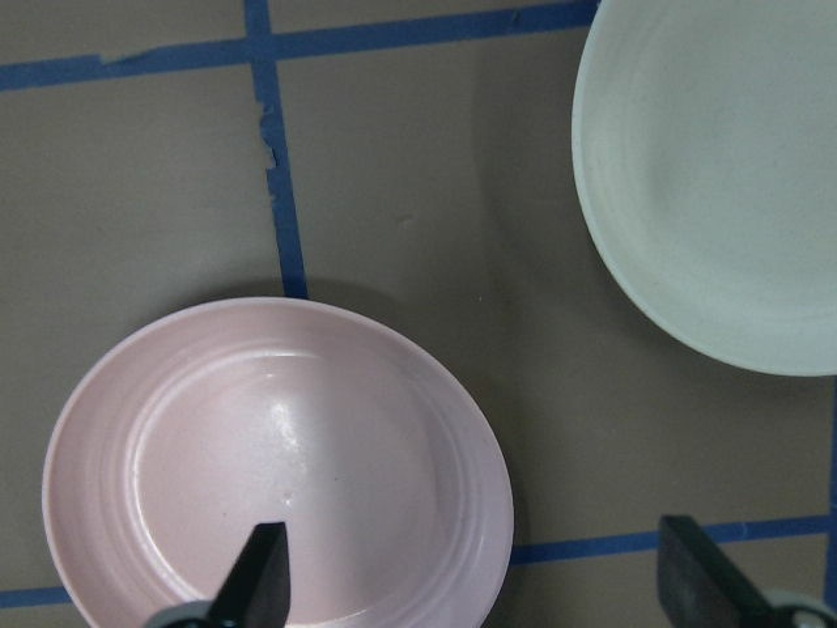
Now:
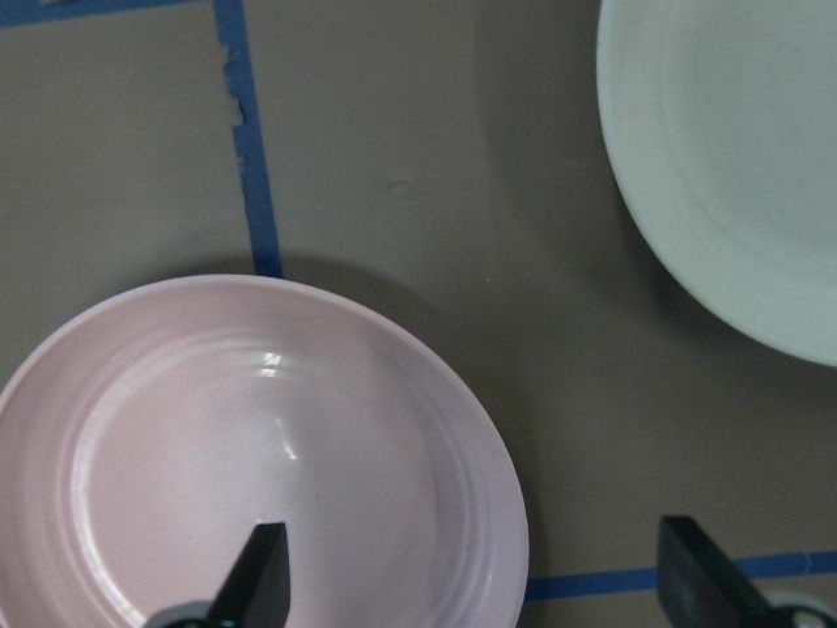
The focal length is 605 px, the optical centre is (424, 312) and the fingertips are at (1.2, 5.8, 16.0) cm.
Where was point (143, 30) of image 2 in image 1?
[189, 88]
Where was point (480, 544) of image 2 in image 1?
[473, 517]
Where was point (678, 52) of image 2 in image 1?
[640, 112]
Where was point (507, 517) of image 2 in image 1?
[495, 494]
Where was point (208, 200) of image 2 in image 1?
[244, 231]
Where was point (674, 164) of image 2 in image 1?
[635, 204]
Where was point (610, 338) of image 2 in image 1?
[581, 345]
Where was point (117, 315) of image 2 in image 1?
[165, 332]
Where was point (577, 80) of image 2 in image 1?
[557, 134]
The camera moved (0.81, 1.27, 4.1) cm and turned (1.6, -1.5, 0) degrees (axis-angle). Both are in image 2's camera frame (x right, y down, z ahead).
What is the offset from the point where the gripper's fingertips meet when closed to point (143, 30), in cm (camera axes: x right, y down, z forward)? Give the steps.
Same point in image 1: (189, 88)
Lens distortion: small
With the camera's turn undone = (189, 88) rotated by (-1.6, 1.5, 0) degrees = (209, 109)
Shift in y = 109 - 30 = 79 px
Pixels from centre = 109 - 312 = -203 px
Depth = (focal length × move down - pixels from centre × move ahead) / shift = (605 × 1.27 - (-203) × 4.1) / 79 = (768.35 - (-832.3)) / 79 = 1600.65 / 79 = 20.3 cm
Right of the camera = (x - centre x) × depth / focal length = (143 - 424) × 20.3 / 605 = -9.4 cm
Down from the camera = (y - centre y) × depth / focal length = (30 - 312) × 20.3 / 605 = -9.5 cm
From the fingertips = (right, down, depth) - fingertips = (-9.4, -9.5, 20.3) - (1.2, 5.8, 16.0) = (-10.6, -15.3, 4.3) cm
Between the fingers? no
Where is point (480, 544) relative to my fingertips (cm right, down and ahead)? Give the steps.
Same point in image 1: (473, 517)
Lens distortion: small
With the camera's turn undone = (473, 517) rotated by (-1.6, 1.5, 0) degrees = (490, 537)
Shift in x = 490 - 480 = 10 px
Pixels from centre = 490 - 424 = 66 px
Depth = (focal length × move right - pixels from centre × move ahead) / shift = (605 × 0.81 - 66 × 4.1) / 10 = (490.05 - 270.6) / 10 = 219.45 / 10 = 21.9 cm
Right of the camera = (x - centre x) × depth / focal length = (480 - 424) × 21.9 / 605 = 2.0 cm
Down from the camera = (y - centre y) × depth / focal length = (544 - 312) × 21.9 / 605 = 8.4 cm
From the fingertips = (right, down, depth) - fingertips = (2.0, 8.4, 21.9) - (1.2, 5.8, 16.0) = (0.8, 2.6, 5.9) cm
Between the fingers? no
